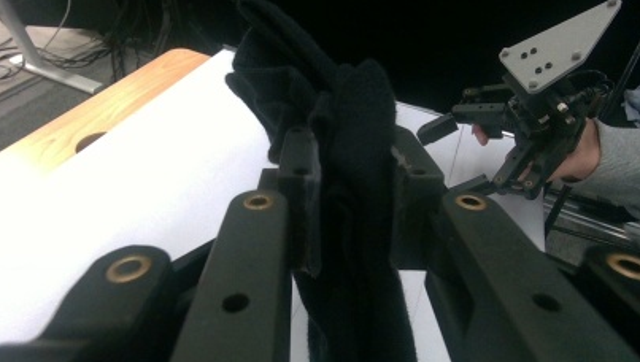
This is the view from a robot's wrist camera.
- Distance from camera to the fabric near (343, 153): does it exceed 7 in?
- No.
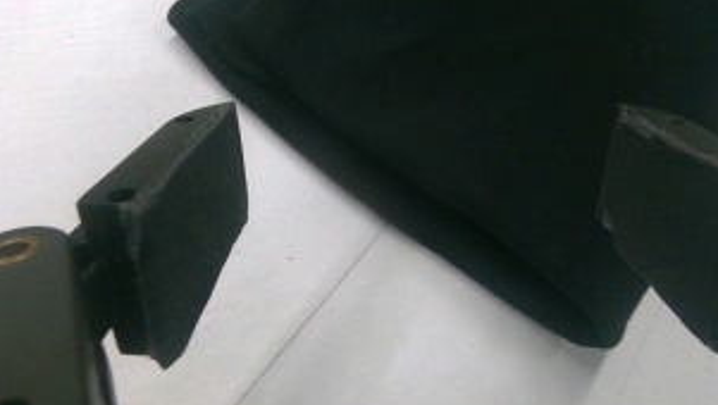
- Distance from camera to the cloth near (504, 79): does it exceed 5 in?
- Yes.
